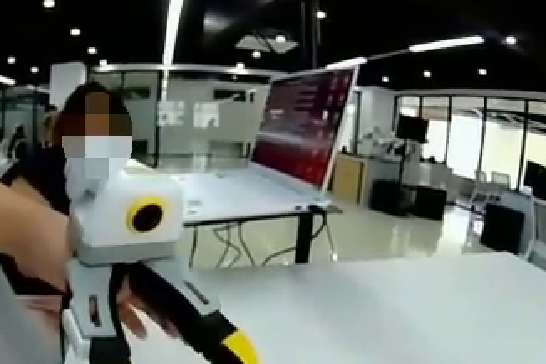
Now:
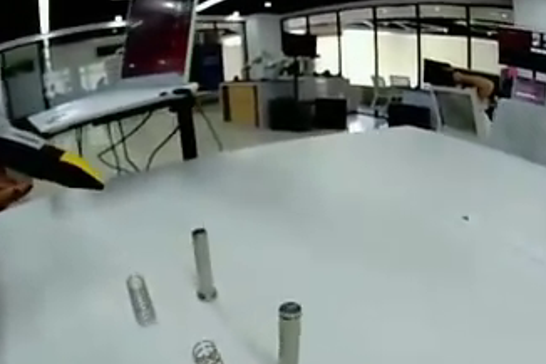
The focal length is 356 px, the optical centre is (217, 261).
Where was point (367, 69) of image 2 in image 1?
[471, 161]
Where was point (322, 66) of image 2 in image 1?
[428, 151]
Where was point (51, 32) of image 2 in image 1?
[172, 65]
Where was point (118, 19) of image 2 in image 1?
[239, 66]
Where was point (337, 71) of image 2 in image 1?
[442, 158]
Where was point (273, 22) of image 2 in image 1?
[388, 98]
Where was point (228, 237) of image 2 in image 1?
out of view
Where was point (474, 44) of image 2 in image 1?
out of view
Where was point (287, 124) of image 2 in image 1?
[386, 206]
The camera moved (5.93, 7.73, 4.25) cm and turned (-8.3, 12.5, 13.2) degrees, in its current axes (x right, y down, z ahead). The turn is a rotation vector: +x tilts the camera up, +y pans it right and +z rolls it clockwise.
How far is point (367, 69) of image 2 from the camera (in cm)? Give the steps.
In image 1: (471, 161)
Lens distortion: too large to triangulate
Estimated depth ≈ 489.3 cm
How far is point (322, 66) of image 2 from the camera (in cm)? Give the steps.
In image 1: (428, 151)
Lens distortion: too large to triangulate
Estimated depth ≈ 529.2 cm
